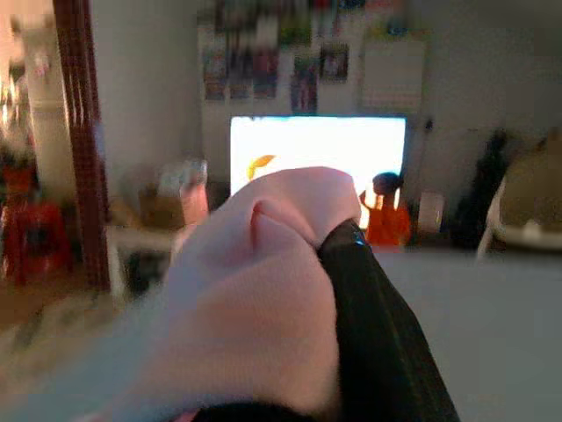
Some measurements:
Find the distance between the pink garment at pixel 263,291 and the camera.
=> about 2.5 inches
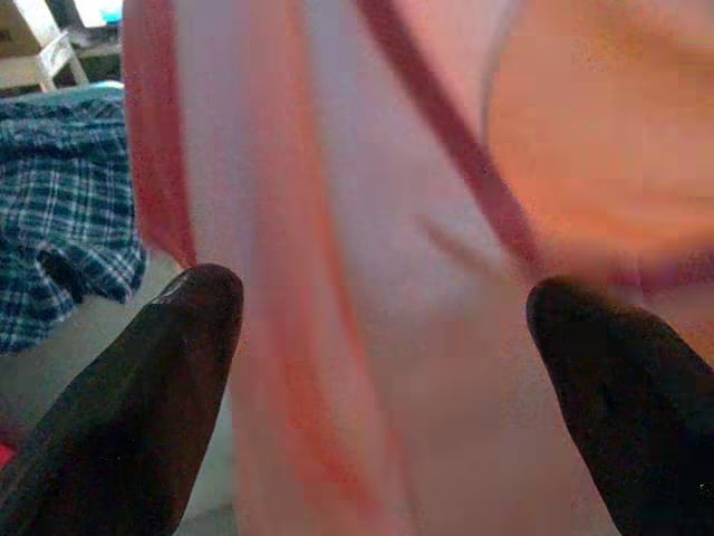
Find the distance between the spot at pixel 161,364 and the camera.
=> about 2.5 inches
